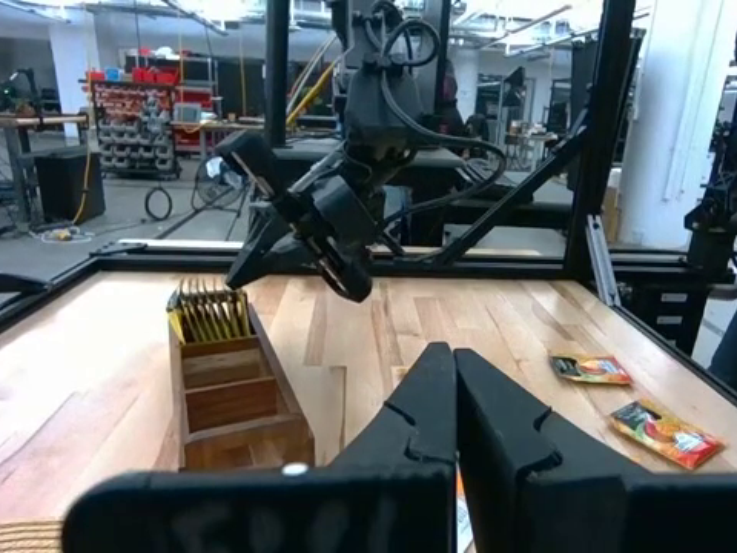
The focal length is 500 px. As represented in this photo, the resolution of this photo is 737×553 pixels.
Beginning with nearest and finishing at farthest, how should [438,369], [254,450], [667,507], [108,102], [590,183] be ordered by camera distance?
[667,507], [438,369], [254,450], [590,183], [108,102]

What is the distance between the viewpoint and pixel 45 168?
389.5 centimetres

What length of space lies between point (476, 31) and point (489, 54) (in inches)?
8.73

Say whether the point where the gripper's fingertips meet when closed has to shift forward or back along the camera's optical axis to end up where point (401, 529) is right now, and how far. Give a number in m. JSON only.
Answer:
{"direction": "back", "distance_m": 0.071}

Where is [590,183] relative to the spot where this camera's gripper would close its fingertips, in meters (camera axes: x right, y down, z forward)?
(0.399, -0.195, 0.797)

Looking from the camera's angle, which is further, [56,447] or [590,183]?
[590,183]

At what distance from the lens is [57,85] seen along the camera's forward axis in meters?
4.75

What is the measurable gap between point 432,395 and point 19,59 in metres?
5.84

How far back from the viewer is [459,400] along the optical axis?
0.277 ft

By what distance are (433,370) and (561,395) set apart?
480 mm

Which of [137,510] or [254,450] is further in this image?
[254,450]

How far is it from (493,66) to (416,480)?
489.2 cm

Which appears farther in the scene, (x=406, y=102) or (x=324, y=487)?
(x=406, y=102)

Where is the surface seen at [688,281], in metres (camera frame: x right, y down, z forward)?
(0.729, 0.012, 1.067)

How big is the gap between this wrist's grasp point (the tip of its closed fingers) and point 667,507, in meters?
0.07

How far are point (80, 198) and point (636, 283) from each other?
410.7 centimetres

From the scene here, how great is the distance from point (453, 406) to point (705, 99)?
4.36 metres

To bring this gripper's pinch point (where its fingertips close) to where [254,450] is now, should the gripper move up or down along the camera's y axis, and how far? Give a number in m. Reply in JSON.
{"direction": "down", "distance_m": 0.095}

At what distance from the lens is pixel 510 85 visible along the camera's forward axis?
4.34 m

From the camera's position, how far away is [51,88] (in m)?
4.76

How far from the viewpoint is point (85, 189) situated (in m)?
4.00

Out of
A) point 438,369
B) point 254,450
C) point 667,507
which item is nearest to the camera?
point 667,507

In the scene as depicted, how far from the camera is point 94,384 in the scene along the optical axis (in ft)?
1.69

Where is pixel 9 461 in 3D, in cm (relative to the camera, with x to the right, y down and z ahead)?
(-27.7, 14.4, 40.8)

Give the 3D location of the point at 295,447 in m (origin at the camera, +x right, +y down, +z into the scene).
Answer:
(-0.049, 0.117, 0.342)

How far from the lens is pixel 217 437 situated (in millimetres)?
321

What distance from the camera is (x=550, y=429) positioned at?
0.221 feet
